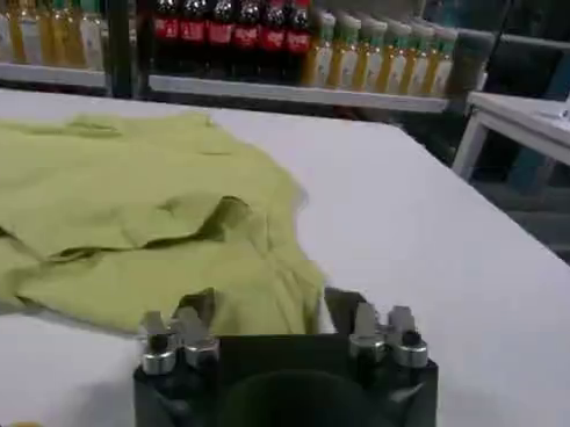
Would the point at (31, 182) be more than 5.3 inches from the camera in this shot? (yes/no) yes
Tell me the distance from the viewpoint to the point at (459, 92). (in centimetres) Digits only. 115.4
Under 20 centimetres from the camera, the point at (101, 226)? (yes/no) no
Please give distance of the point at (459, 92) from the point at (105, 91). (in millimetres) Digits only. 997
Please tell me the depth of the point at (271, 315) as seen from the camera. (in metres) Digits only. 0.214
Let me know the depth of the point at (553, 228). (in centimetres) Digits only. 208.5
